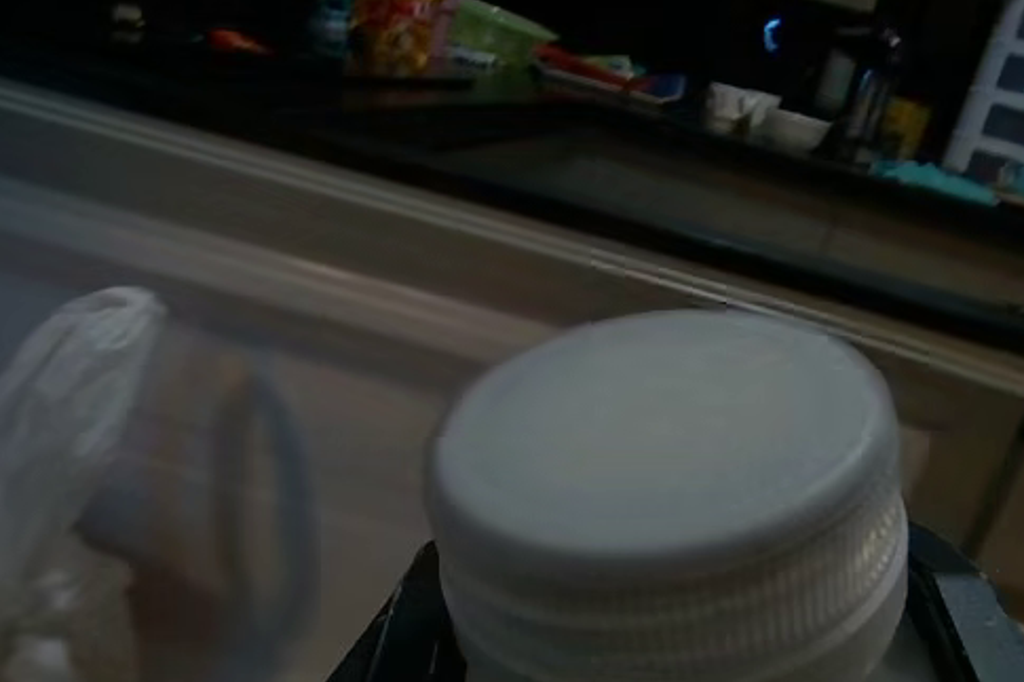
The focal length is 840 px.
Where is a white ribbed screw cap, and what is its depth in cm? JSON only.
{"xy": [664, 488], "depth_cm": 6.3}
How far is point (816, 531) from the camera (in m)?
0.061
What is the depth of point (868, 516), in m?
0.065
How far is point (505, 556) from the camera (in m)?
0.063
